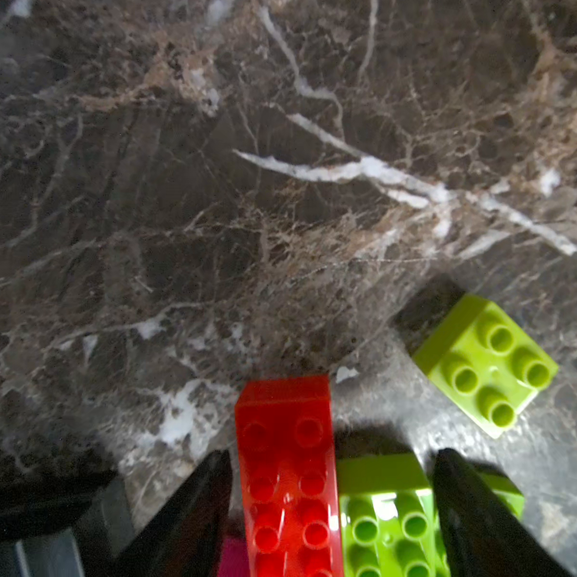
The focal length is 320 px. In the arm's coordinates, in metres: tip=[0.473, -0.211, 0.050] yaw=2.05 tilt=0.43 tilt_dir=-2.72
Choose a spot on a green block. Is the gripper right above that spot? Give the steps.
Green block: at (477, 357)
Going straight down, the gripper lands at: (326, 445)
Offset right in the image ≈ 0.049 m
Offset up in the image ≈ 0.027 m
Image right, in the arm's axes = (cos(yaw), sin(yaw)) = (cos(2.05), sin(2.05)) = (-0.461, 0.887)
Image up, in the arm's axes = (-sin(yaw), cos(yaw)) = (-0.887, -0.461)
Move = offset right × image right + offset up × image up = 0.049 × (-0.461, 0.887) + 0.027 × (-0.887, -0.461) = (-0.047, 0.031) m
New position = tip + move = (0.473, -0.211) + (-0.047, 0.031) = (0.426, -0.180) m
Distance to move = √((-0.047)² + 0.031²) = 0.056 m
Lined up (within 0.02 m)? 0.056 ≥ 0.02, so no
